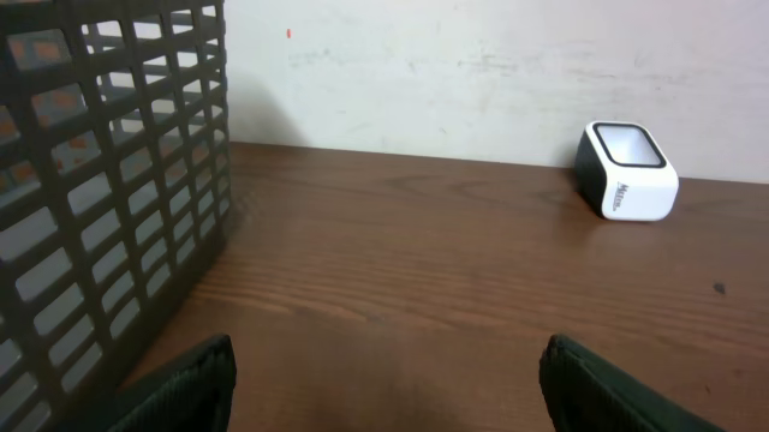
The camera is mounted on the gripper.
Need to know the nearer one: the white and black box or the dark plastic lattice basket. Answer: the dark plastic lattice basket
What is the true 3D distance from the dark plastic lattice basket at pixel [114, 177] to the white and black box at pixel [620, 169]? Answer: 49.1 centimeters
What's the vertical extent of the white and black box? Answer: 8.6 centimeters
